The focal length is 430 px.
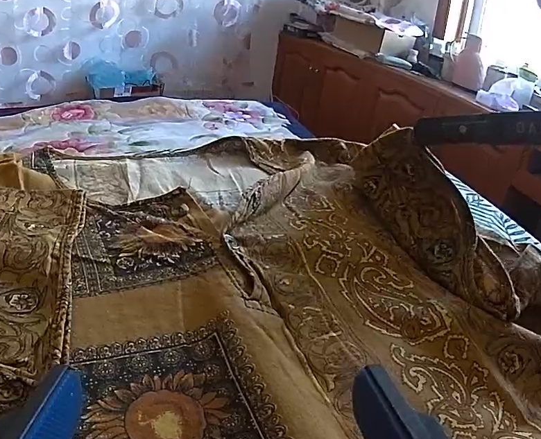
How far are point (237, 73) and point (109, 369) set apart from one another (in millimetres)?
2133

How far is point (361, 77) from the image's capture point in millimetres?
1735

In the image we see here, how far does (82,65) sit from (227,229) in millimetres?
1844

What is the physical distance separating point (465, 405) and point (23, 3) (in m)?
2.008

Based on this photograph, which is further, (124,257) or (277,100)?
(277,100)

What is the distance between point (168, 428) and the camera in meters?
0.152

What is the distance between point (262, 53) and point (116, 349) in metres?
2.186

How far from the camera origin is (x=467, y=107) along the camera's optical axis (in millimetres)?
1323

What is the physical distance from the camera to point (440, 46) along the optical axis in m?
1.690

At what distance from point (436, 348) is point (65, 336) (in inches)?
7.81

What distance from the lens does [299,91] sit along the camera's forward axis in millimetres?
2101

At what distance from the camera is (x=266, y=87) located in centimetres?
226.5

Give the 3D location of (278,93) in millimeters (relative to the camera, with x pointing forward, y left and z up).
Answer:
(2260, -54, 680)

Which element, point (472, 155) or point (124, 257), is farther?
point (472, 155)

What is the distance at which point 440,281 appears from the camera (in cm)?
27.7

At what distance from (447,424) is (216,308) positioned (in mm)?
131

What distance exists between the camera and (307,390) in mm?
181

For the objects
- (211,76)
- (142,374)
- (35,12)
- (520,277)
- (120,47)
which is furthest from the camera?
(211,76)

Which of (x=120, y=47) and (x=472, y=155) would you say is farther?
(x=120, y=47)

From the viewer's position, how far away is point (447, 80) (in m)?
1.633

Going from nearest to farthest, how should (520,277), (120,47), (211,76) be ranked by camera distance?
1. (520,277)
2. (120,47)
3. (211,76)

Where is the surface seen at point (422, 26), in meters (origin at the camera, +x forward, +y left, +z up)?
(1.752, -0.714, 0.893)

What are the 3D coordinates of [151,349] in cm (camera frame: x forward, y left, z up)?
(18.7, 5.5, -6.0)
